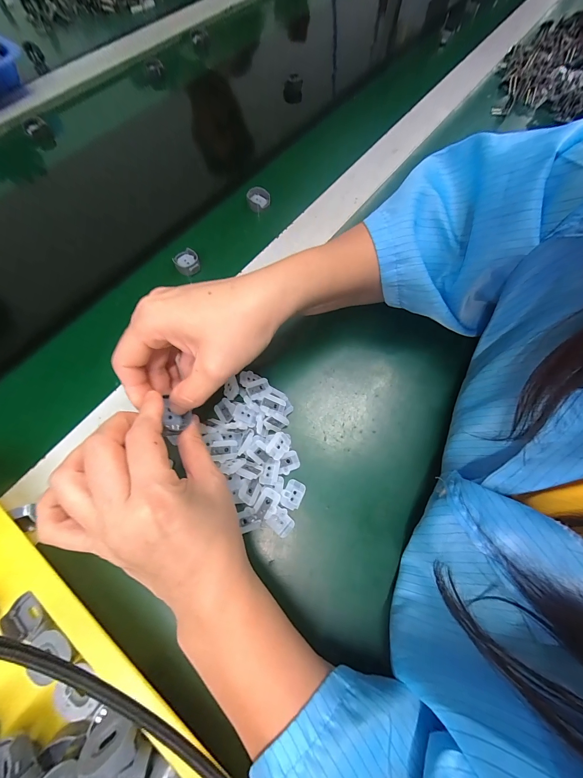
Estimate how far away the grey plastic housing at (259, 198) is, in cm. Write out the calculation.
Endpoints: (258, 186), (258, 213)
Physical size ≈ 3.4 cm
Size in pixels = 213 - 186 = 27 px
Focal length ≈ 290 px
Distance from the camera = focal length × physical size / size in pixels = 290 × 3.4 / 27 = 36.5 cm
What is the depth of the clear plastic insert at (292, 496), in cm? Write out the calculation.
Endpoints: (299, 482), (286, 508)
Physical size ≈ 2.4 cm
Size in pixels = √((299 - 286)² + (508 - 482)²) = 29 px
Distance from the camera = focal length × physical size / size in pixels = 290 × 2.4 / 29 = 24.0 cm
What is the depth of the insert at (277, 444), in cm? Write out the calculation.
Endpoints: (282, 432), (274, 460)
Physical size ≈ 2.4 cm
Size in pixels = √((282 - 274)² + (460 - 432)²) = 29 px
Distance from the camera = focal length × physical size / size in pixels = 290 × 2.4 / 29 = 24.0 cm
